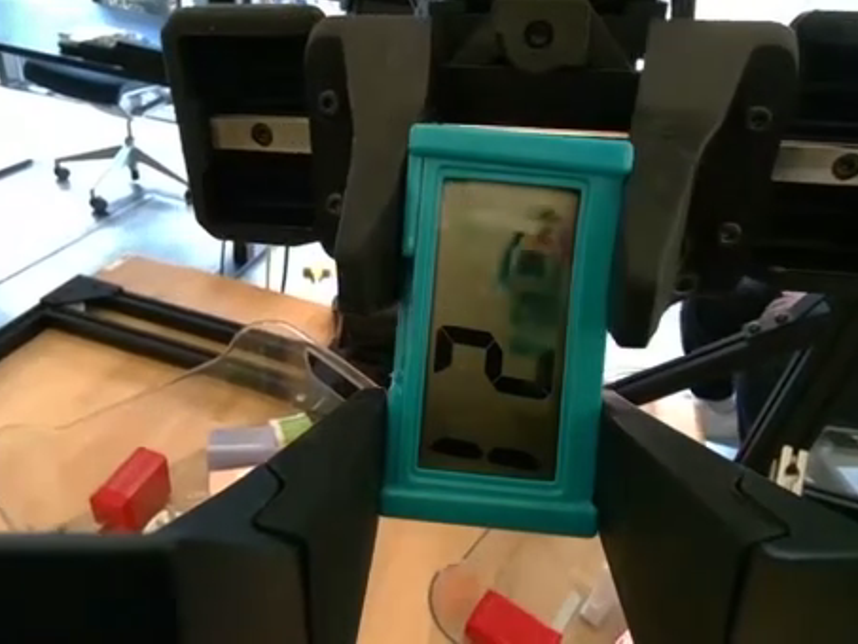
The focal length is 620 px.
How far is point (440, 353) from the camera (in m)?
0.099
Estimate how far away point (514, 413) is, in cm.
9.8
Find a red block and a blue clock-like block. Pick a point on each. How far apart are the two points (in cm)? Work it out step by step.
Red block: pixel (129, 499), depth ≈ 44.9 cm
Blue clock-like block: pixel (514, 158), depth ≈ 9.5 cm
Difference across the image ≈ 28.3 cm
Depth difference = 44.9 − 9.5 = 35.4 cm
Distance = √(difference across the image² + depth difference²) = √(28.3² + 35.4²) = 45.3 cm
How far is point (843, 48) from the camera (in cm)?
12.9
